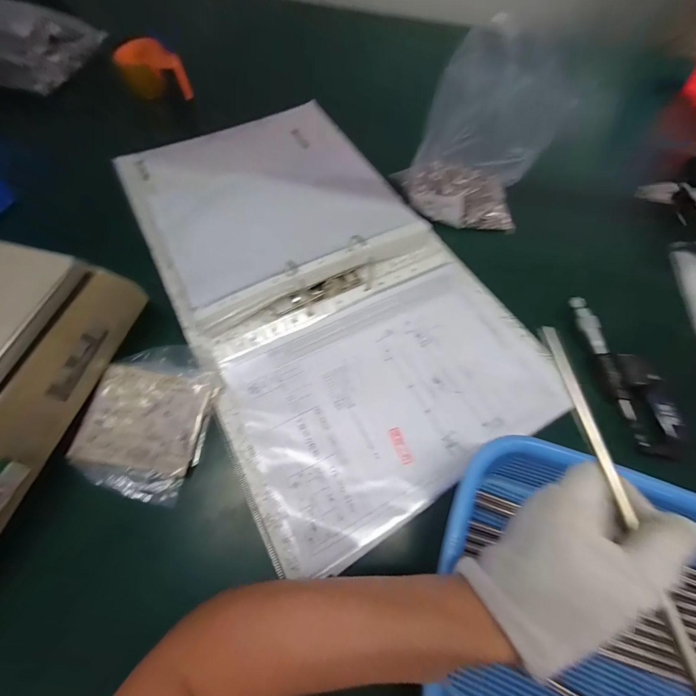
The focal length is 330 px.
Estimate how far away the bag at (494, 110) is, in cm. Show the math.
Endpoints: (535, 38), (443, 224)
Physical size: about 25.7 cm
Size in pixels = sqrt((535 - 443)^2 + (224 - 38)^2) = 208 px
Distance from the camera = focal length * physical size / size in pixels = 330 * 25.7 / 208 = 40.8 cm
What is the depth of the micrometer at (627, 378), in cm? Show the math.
Endpoints: (582, 298), (667, 458)
Physical size: about 19.9 cm
Size in pixels = sqrt((667 - 582)^2 + (458 - 298)^2) = 181 px
Distance from the camera = focal length * physical size / size in pixels = 330 * 19.9 / 181 = 36.3 cm
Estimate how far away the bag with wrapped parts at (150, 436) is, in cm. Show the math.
Endpoints: (185, 345), (117, 493)
Physical size: about 15.6 cm
Size in pixels = sqrt((185 - 117)^2 + (493 - 345)^2) = 163 px
Distance from the camera = focal length * physical size / size in pixels = 330 * 15.6 / 163 = 31.6 cm
